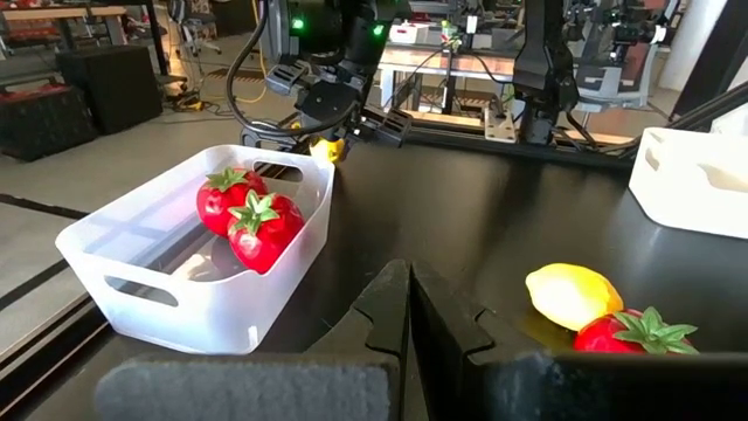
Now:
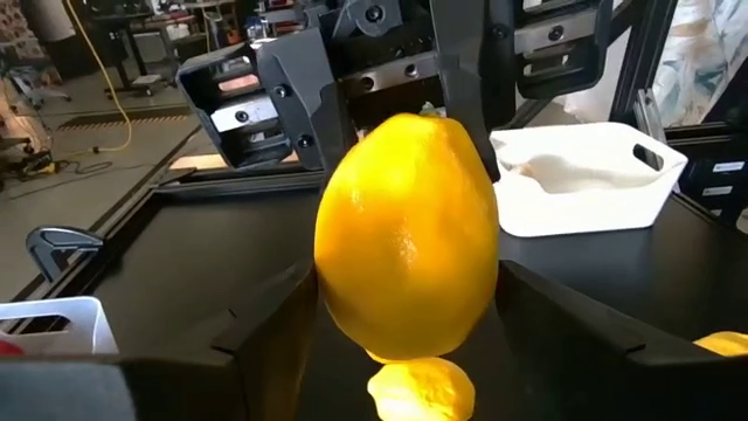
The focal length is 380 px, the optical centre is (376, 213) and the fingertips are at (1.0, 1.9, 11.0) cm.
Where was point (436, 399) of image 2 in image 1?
[595, 293]
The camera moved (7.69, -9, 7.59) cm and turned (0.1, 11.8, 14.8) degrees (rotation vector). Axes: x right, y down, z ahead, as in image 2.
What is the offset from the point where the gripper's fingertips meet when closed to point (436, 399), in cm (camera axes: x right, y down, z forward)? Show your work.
Same point in image 1: (595, 293)
Lens distortion: small
Without the rotation = (595, 293) rotated by (-0.1, -11.8, -14.8) degrees = (513, 243)
Disparity in y = 243 − 399 = -156 px
Pixels from centre = 243 − 213 = 30 px
Depth = (focal length × move down − pixels from centre × move ahead) / disparity = (380 × (-9) − 30 × 7.59) / (-156) = (-3420 − 227.7) / (-156) = -3647.7 / (-156) = 23.4 cm
Right of the camera = (x − centre x) × depth / focal length = (436 − 376) × 23.4 / 380 = 3.7 cm
Down from the camera = (y − centre y) × depth / focal length = (399 − 213) × 23.4 / 380 = 11.5 cm
From the fingertips = (right, down, depth) − fingertips = (3.7, 11.5, 23.4) − (1.0, 1.9, 11.0) = (2.7, 9.6, 12.4) cm
Is that point where the fingertips would close? no
